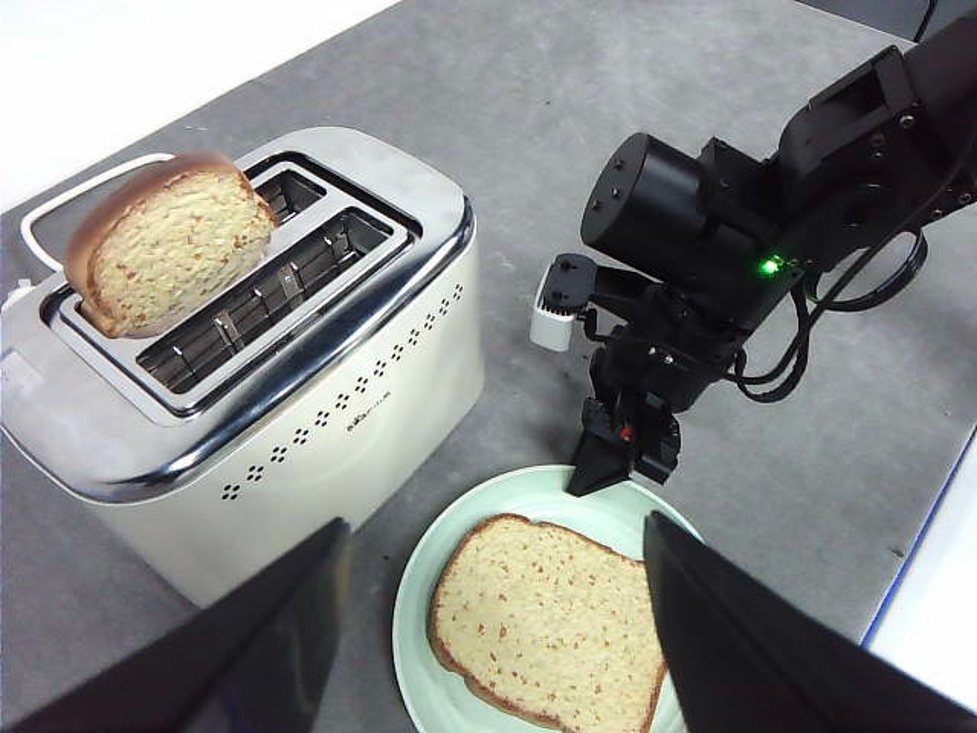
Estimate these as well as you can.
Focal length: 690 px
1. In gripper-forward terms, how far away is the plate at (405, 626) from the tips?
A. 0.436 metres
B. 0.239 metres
B. 0.239 metres
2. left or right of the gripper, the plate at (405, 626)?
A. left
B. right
A. left
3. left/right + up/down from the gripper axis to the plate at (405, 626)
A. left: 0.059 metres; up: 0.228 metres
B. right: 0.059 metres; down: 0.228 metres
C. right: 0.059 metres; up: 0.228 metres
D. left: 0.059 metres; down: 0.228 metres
D. left: 0.059 metres; down: 0.228 metres
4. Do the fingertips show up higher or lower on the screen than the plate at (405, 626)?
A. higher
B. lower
A. higher
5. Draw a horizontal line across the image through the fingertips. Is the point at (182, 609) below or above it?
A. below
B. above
A. below
